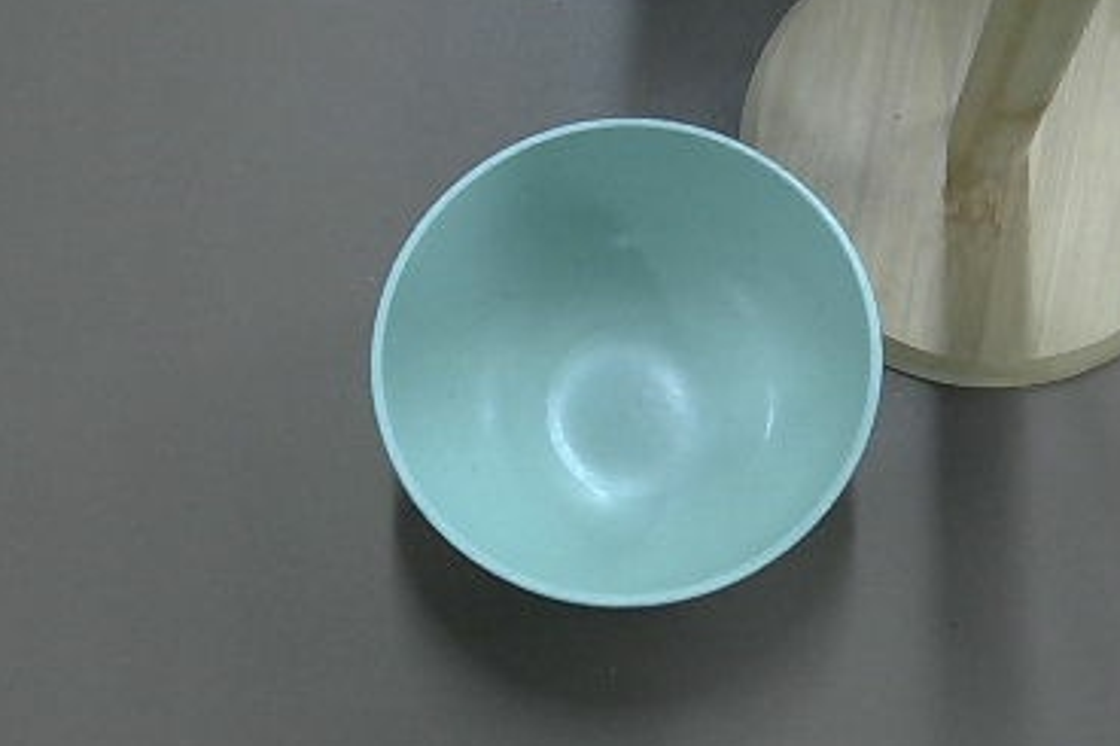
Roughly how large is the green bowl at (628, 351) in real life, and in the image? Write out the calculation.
Physical size ≈ 13.4 cm
Edges: (372, 362), (881, 362)
Size in pixels = 881 − 372 = 509 px
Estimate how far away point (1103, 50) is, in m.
0.432
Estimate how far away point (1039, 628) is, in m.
0.407
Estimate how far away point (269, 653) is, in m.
0.414
